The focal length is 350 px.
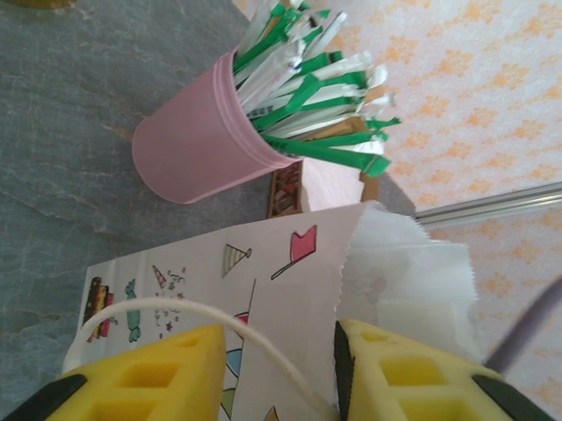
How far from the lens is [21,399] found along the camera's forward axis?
24.6 centimetres

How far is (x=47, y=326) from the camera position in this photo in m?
0.267

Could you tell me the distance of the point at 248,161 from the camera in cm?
28.5

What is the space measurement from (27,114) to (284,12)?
229mm

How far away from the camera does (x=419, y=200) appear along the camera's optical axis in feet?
2.999

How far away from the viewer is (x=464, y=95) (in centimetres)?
62.2

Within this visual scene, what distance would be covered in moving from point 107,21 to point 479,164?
750 millimetres

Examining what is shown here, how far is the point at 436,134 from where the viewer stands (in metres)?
0.713

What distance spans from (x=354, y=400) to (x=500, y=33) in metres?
0.636

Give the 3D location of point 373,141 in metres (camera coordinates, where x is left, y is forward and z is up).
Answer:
(-0.077, 0.274, 0.055)

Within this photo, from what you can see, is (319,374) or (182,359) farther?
(319,374)

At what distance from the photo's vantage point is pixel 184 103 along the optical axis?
29.2 centimetres

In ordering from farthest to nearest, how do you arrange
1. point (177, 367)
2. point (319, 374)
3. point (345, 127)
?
1. point (345, 127)
2. point (319, 374)
3. point (177, 367)

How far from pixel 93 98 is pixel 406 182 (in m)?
0.732

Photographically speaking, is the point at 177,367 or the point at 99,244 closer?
the point at 177,367

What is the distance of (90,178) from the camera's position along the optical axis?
1.030 feet

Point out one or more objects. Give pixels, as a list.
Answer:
- printed bag wall (290, 289)

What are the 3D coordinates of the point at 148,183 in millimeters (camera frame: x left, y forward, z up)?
(131, 352, 28)
